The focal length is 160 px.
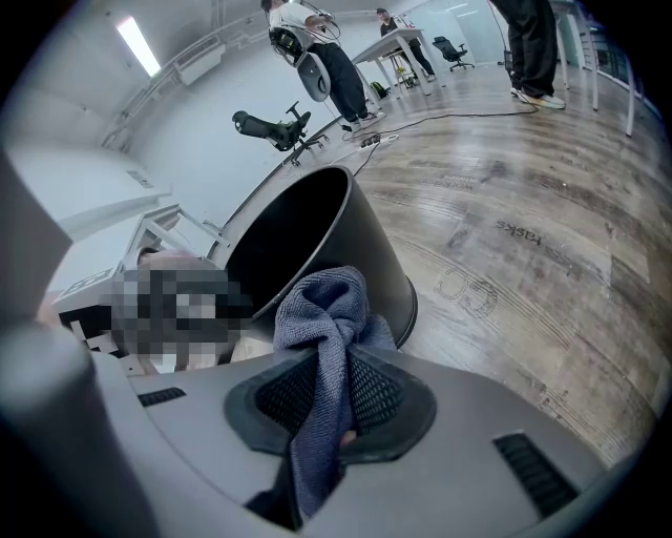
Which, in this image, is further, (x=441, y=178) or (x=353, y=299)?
(x=441, y=178)

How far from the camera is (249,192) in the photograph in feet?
9.91

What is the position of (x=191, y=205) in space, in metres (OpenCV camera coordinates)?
(-2.991, -1.326, 2.565)

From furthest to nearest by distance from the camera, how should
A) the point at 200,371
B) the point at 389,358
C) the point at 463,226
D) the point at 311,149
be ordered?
the point at 311,149
the point at 463,226
the point at 389,358
the point at 200,371

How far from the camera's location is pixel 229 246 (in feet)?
5.93

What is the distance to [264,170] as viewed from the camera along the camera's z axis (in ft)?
9.61

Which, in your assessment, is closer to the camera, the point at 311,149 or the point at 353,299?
the point at 353,299

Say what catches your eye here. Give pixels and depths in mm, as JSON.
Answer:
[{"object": "bunched blue-grey microfibre cloth", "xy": [328, 315], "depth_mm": 103}]

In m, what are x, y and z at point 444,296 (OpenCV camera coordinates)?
(0.202, 0.052, 0.254)

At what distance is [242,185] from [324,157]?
2509 millimetres

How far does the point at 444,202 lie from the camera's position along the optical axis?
0.35 metres

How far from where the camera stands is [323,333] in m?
0.10

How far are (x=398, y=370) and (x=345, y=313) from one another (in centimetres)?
4.9

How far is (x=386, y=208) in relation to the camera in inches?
18.34

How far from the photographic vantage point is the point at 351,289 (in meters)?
0.11

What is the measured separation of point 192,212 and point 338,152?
11.156 feet

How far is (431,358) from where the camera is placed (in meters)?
0.22

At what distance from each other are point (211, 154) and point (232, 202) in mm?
1085
